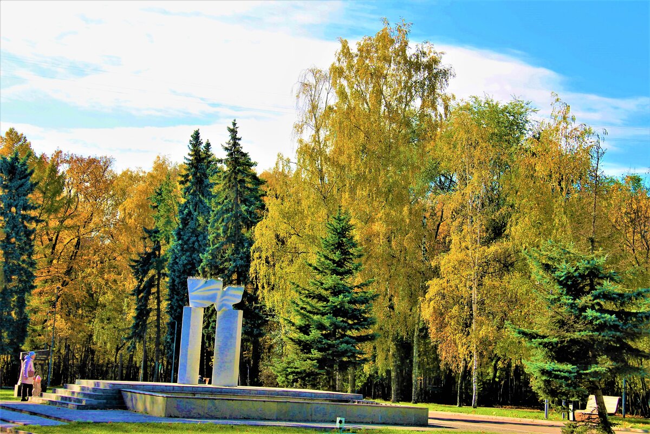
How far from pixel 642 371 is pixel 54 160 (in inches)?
1647

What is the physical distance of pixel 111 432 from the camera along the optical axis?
518 inches

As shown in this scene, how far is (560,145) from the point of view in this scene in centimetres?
3136

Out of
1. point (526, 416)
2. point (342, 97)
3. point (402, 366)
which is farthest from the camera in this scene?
point (402, 366)

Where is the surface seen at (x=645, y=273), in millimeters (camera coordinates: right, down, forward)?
(14342, 2529, 29828)

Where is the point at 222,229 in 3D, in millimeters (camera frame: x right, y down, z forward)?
(-6109, 762, 39938)

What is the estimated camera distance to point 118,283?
4806 centimetres

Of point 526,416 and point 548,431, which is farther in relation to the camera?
point 526,416

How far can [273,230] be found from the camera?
105 ft

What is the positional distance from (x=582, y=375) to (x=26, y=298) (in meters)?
29.7

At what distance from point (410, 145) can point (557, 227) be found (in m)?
9.26

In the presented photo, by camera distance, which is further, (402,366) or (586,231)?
(402,366)

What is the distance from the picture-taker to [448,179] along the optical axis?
4191 cm

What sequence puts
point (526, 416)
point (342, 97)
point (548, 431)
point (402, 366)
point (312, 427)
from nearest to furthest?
point (312, 427), point (548, 431), point (526, 416), point (342, 97), point (402, 366)

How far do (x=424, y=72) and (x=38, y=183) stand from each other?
23.3 metres

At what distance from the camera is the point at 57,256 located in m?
43.8

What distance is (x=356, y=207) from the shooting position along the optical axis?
102 ft

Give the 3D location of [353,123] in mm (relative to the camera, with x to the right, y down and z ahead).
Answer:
(1390, -4567, 32625)

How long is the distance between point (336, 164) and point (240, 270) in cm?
1038

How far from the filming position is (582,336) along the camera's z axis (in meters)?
18.0

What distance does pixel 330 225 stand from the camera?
90.5 ft

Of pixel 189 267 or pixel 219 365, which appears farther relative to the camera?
pixel 189 267

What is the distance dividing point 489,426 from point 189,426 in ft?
40.8
